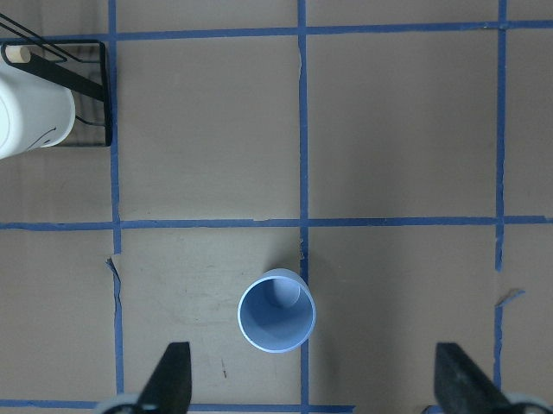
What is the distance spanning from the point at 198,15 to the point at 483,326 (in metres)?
0.52

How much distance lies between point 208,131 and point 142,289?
22.0 cm

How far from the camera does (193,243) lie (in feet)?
1.67

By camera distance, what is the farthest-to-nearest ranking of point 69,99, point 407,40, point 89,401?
point 89,401 → point 407,40 → point 69,99

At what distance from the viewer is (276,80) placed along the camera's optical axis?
1.625 ft

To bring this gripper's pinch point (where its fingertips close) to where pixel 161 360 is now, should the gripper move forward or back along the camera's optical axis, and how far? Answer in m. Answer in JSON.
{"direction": "back", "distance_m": 0.030}

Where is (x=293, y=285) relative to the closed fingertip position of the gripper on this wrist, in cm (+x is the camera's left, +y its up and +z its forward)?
(-0.4, -4.0, 34.0)

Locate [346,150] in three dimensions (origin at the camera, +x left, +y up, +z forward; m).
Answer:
(-0.081, 0.069, 0.495)

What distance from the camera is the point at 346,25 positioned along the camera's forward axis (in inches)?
19.23

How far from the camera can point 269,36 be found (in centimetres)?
49.3

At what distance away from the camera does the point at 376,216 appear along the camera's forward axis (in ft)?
1.63

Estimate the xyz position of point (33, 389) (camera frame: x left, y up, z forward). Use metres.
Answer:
(0.328, -0.244, 0.528)

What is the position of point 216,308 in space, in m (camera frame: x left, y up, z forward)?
(0.082, -0.131, 0.513)

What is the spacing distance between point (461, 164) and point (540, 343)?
24.4 centimetres

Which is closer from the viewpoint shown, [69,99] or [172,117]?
[69,99]

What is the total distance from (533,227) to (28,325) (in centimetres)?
65.5

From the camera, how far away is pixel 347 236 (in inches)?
19.68

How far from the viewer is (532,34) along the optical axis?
0.48 m

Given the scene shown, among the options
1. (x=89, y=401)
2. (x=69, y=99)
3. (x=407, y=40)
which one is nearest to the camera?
(x=69, y=99)

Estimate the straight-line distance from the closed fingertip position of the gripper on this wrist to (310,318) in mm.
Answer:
269

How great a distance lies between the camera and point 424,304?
498mm

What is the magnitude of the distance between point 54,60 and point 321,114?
0.34m

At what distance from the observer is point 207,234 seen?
50.9 centimetres

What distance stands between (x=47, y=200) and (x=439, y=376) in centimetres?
52.2

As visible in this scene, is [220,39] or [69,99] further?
[220,39]

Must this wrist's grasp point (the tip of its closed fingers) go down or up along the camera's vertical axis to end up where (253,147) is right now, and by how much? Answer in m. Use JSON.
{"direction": "up", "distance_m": 0.132}
